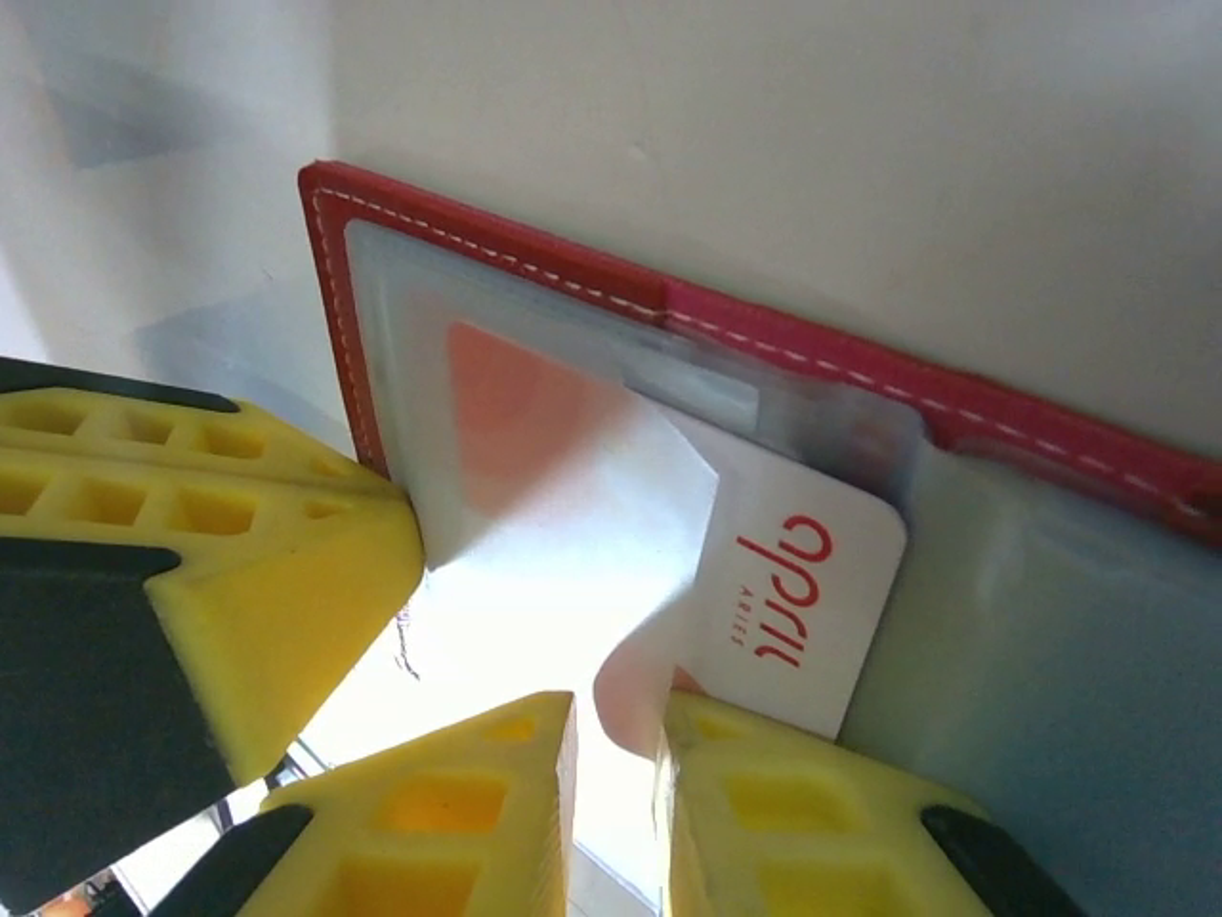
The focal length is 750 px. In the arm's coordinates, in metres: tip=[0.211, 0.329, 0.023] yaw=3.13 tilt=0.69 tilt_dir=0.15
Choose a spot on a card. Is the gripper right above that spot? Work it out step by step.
Card: at (810, 583)
Going straight down, the gripper lands at: (646, 698)
Error right in the picture ≈ 0.019 m
Error up in the picture ≈ 0.030 m
Picture right, in the arm's axes = (cos(yaw), sin(yaw)) = (cos(3.13), sin(3.13)) = (-1.000, 0.012)
Picture up, in the arm's axes = (-sin(yaw), cos(yaw)) = (-0.012, -1.000)
Move = error right * picture right + error up * picture up = 0.019 * (-1.000, 0.012) + 0.030 * (-0.012, -1.000) = (-0.019, -0.030) m
New position = tip + move = (0.211, 0.329) + (-0.019, -0.030) = (0.192, 0.299) m
Length of the move = sqrt((-0.019)^2 + (-0.030)^2) = 0.036 m
Lined up (within 0.02 m)? 0.036 >= 0.02, so no
